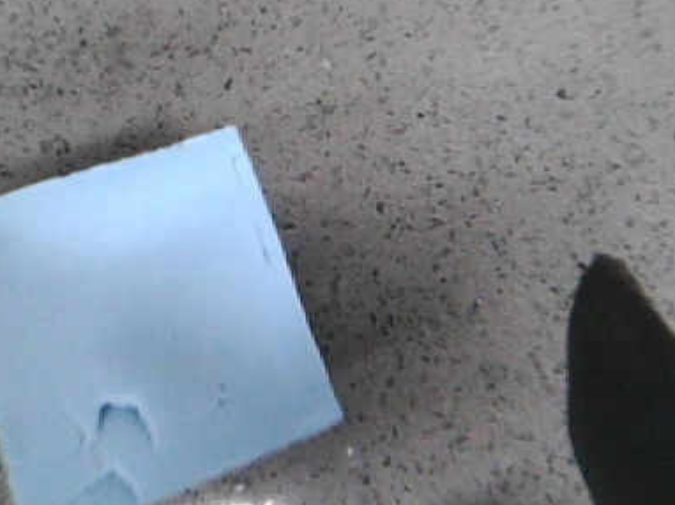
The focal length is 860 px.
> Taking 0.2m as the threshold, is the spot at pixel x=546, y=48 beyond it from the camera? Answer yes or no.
Yes
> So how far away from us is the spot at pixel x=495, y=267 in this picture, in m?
0.244m
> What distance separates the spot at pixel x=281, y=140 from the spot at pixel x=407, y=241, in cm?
4.4cm
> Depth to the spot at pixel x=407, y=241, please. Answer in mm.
238mm
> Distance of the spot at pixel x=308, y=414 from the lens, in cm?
16.5cm
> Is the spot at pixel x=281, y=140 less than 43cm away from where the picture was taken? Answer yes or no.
Yes
